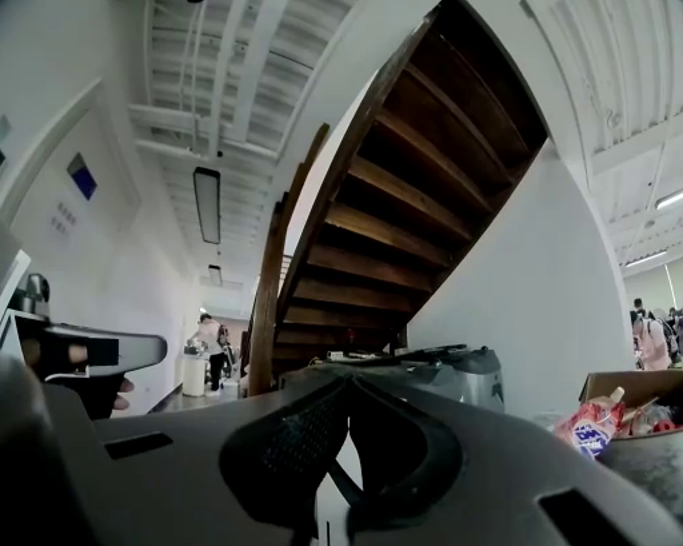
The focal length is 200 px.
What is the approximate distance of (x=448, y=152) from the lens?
109.2 cm

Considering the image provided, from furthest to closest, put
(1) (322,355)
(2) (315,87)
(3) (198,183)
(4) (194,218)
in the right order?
1. (4) (194,218)
2. (1) (322,355)
3. (3) (198,183)
4. (2) (315,87)

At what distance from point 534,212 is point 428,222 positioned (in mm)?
849

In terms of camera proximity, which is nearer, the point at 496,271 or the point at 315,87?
the point at 315,87

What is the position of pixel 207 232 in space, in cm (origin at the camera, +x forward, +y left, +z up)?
(215.0, 159.3, 47.4)

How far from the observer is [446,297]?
1692mm

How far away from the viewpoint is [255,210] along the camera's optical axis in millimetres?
2360

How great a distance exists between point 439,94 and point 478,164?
1.928 feet

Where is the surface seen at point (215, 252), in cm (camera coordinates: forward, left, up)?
(344.3, 234.9, 37.2)

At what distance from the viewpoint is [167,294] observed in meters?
2.717

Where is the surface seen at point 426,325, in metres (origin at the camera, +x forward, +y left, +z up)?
(1.834, -0.819, -0.506)

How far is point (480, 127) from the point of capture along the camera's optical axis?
99.6cm

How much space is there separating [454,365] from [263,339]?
1.319 meters

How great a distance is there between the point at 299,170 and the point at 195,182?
2.965ft

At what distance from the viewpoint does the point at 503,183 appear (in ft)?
4.100

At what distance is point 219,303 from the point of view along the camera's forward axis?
4.562m

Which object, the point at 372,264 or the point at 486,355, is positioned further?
the point at 372,264

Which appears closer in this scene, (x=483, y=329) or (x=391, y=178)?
(x=391, y=178)

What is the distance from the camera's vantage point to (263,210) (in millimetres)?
2327

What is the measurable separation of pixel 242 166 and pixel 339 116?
1151 mm

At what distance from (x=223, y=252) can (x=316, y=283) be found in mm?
2824

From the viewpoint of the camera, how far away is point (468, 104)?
0.878 m

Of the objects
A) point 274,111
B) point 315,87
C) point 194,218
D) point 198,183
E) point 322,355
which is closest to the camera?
point 315,87
